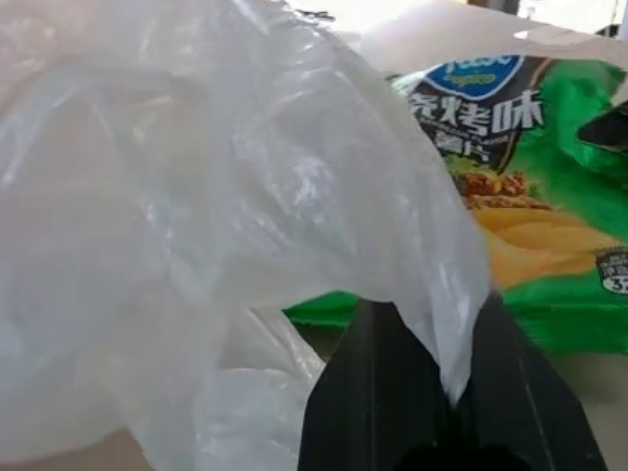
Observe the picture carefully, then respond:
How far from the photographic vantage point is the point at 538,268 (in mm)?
191

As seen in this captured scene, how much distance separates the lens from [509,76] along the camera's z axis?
0.258 metres

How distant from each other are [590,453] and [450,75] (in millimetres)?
239

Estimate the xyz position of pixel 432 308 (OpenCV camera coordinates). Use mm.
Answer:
(14, 9, 70)

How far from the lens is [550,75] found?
0.248 metres

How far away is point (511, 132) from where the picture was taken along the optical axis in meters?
0.244

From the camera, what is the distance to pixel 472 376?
0.065 m

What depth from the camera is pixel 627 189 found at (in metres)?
0.207

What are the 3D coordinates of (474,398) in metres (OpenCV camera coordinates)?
(0.018, 0.018, 0.063)

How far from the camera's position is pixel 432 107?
0.891ft

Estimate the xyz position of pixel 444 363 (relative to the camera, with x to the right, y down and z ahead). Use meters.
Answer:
(0.015, 0.015, 0.067)

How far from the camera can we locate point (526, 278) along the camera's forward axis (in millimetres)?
187

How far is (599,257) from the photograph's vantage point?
18.3cm
